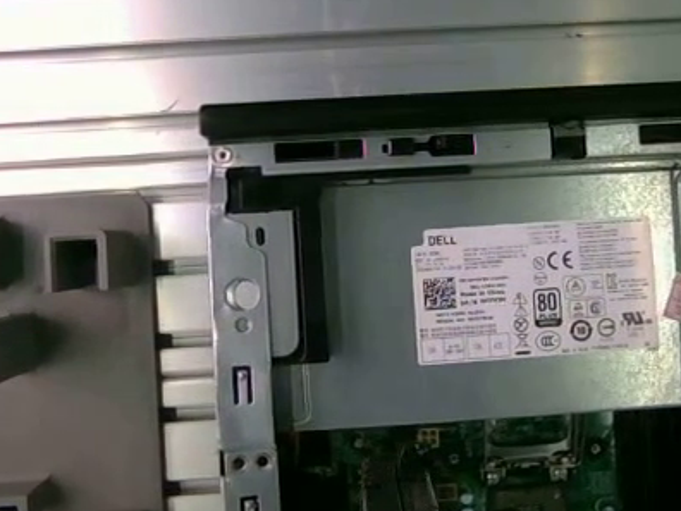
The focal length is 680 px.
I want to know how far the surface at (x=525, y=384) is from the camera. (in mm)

The surface at (x=525, y=384) sits about 217 millimetres away.

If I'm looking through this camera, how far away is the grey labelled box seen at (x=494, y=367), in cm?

Estimated at 22 centimetres.

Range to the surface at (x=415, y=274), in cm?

Somewhere near 22 centimetres.

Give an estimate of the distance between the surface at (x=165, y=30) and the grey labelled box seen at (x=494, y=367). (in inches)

That's roughly 10 inches.

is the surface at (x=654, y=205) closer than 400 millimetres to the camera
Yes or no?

Yes.

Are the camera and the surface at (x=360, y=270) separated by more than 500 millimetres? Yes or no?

No.

